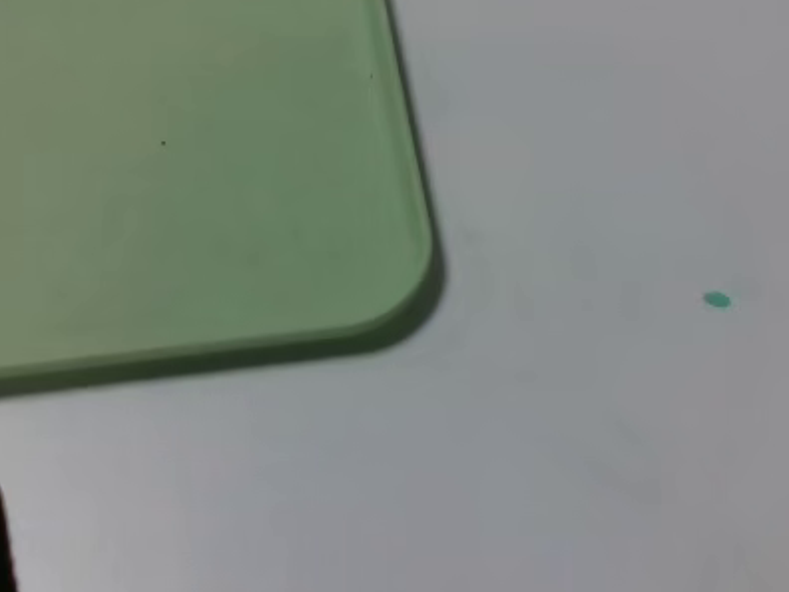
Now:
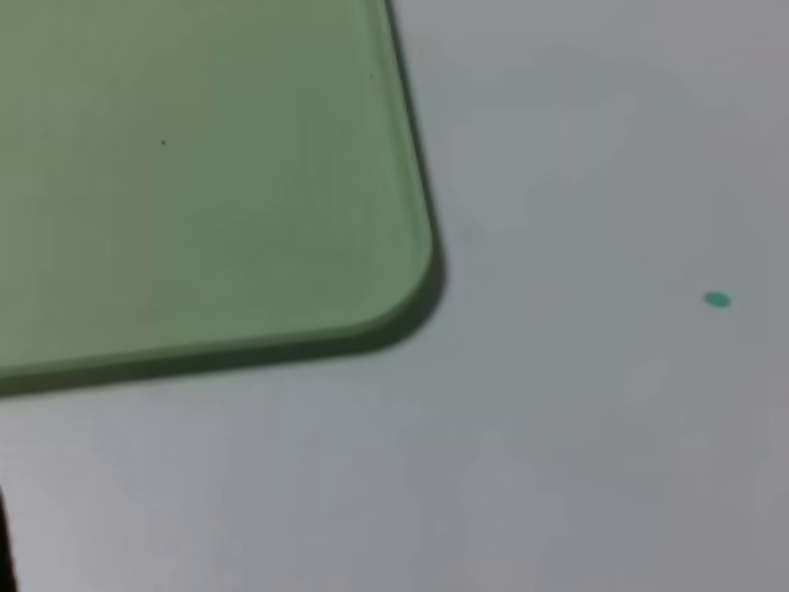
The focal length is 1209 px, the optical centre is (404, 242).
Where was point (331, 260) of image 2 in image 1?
[332, 259]
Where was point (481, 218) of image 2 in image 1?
[481, 218]
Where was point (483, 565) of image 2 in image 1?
[483, 564]
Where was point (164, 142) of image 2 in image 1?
[165, 142]
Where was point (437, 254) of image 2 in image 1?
[437, 254]
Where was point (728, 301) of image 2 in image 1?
[727, 302]
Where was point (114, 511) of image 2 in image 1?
[115, 510]
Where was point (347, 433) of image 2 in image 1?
[348, 433]
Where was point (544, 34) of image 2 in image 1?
[544, 35]
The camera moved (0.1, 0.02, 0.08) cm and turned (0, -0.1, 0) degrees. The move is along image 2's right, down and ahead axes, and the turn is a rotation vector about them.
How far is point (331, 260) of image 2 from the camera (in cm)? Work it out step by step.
In image 1: (332, 259)
Lens distortion: small
Without the rotation = (332, 259) rotated by (0, 0.1, 0) degrees = (334, 259)
Shift in x = 334 - 331 = 3 px, too small to triangulate
Depth by eye ~ 39.8 cm
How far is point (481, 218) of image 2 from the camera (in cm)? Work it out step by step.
In image 1: (481, 218)
Lens distortion: small
Without the rotation = (481, 218) rotated by (0, 0.1, 0) degrees = (483, 218)
Shift in x = 483 - 481 = 2 px, too small to triangulate
Depth by eye ~ 41.4 cm
